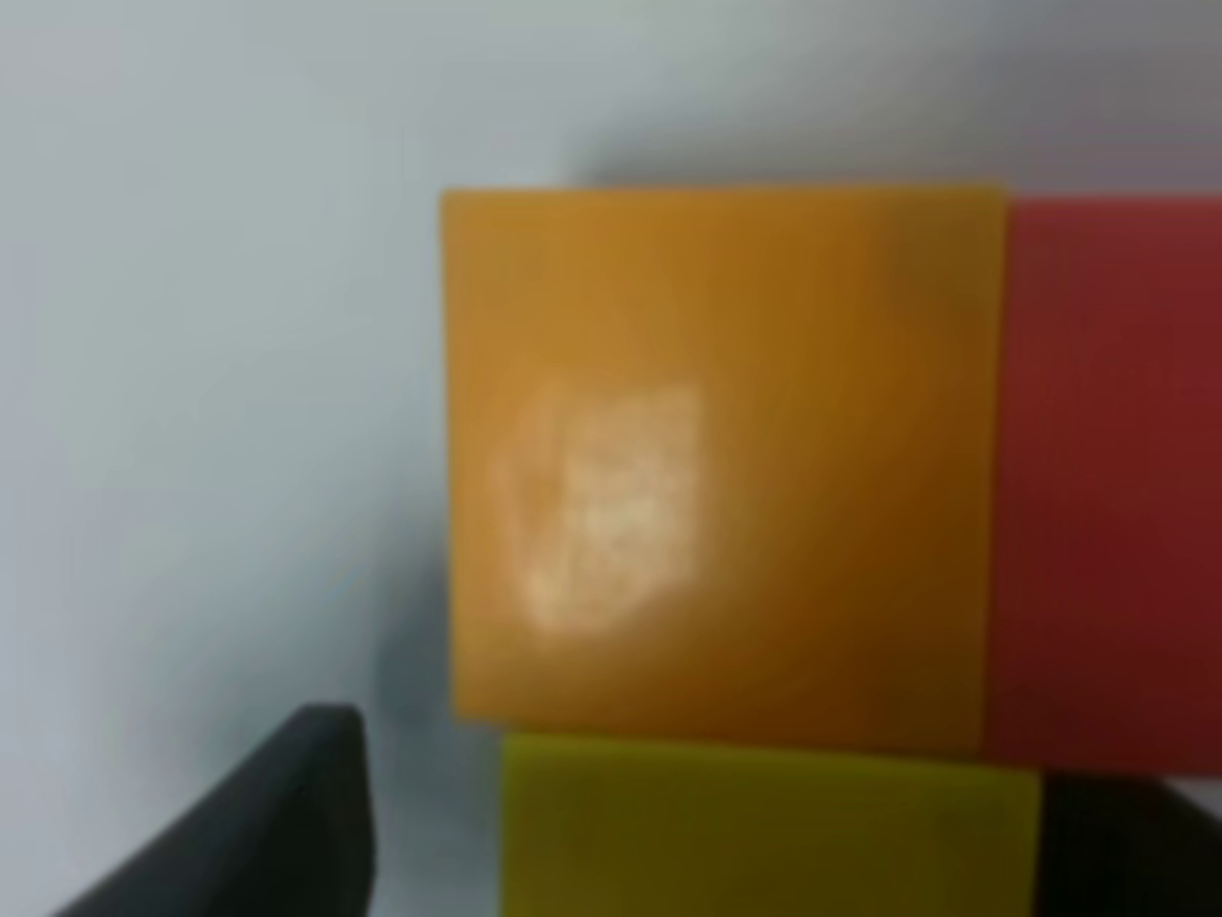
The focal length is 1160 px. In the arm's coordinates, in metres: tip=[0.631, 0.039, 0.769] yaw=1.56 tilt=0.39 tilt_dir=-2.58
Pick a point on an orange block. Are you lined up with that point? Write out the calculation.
Orange block: at (726, 461)
Where the gripper would land: (639, 749)
Error right in the picture ≈ 0.011 m
Error up in the picture ≈ 0.031 m
Picture right, in the arm's axes = (cos(yaw), sin(yaw)) = (cos(1.56), sin(1.56)) = (0.011, 1.000)
Picture up, in the arm's axes = (-sin(yaw), cos(yaw)) = (-1.000, 0.011)
Move = error right * picture right + error up * picture up = 0.011 * (0.011, 1.000) + 0.031 * (-1.000, 0.011) = (-0.031, 0.011) m
Goal = tip + move = (0.631, 0.039) + (-0.031, 0.011) = (0.600, 0.050) m
Length of the move = sqrt((-0.031)^2 + 0.011^2) = 0.033 m
Lined up (within 0.02 m)? 0.033 >= 0.02, so no
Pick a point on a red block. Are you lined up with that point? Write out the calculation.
Red block: at (1108, 480)
Where the gripper would land: (639, 749)
Error right in the picture ≈ 0.040 m
Error up in the picture ≈ 0.030 m
Picture right, in the arm's axes = (cos(yaw), sin(yaw)) = (cos(1.56), sin(1.56)) = (0.011, 1.000)
Picture up, in the arm's axes = (-sin(yaw), cos(yaw)) = (-1.000, 0.011)
Move = error right * picture right + error up * picture up = 0.040 * (0.011, 1.000) + 0.030 * (-1.000, 0.011) = (-0.030, 0.040) m
Goal = tip + move = (0.631, 0.039) + (-0.030, 0.040) = (0.601, 0.079) m
Length of the move = sqrt((-0.030)^2 + 0.040^2) = 0.050 m
Lined up (within 0.02 m)? 0.050 >= 0.02, so no
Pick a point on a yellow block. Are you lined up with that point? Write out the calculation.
Yellow block: at (766, 833)
Where the gripper would land: (639, 749)
Error right in the picture ≈ 0.014 m
Error up in the picture ≈ 0.000 m
Picture right, in the arm's axes = (cos(yaw), sin(yaw)) = (cos(1.56), sin(1.56)) = (0.011, 1.000)
Picture up, in the arm's axes = (-sin(yaw), cos(yaw)) = (-1.000, 0.011)
Move = error right * picture right + error up * picture up = 0.014 * (0.011, 1.000) + 0.000 * (-1.000, 0.011) = (0.000, 0.014) m
Goal = tip + move = (0.631, 0.039) + (0.000, 0.014) = (0.631, 0.053) m
Length of the move = sqrt(0.000^2 + 0.014^2) = 0.014 m
Lined up (within 0.02 m)? 0.014 < 0.02, so yes
